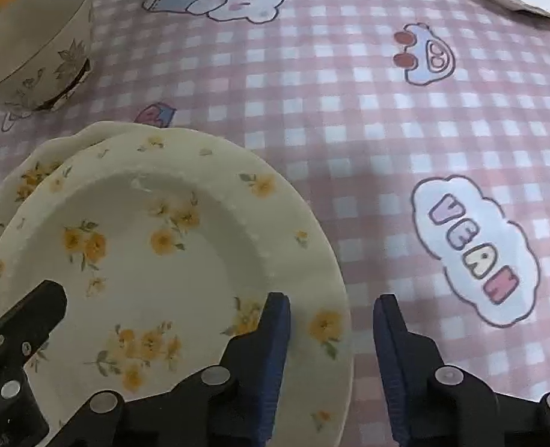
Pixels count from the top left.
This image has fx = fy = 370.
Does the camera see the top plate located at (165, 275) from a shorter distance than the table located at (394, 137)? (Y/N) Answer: Y
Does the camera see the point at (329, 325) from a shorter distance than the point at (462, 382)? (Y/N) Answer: N
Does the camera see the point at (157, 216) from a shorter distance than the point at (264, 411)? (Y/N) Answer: N
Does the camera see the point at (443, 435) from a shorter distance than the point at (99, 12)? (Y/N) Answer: Y
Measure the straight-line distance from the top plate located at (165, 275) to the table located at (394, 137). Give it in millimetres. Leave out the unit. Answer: 152
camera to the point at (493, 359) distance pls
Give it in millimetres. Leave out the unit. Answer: 163
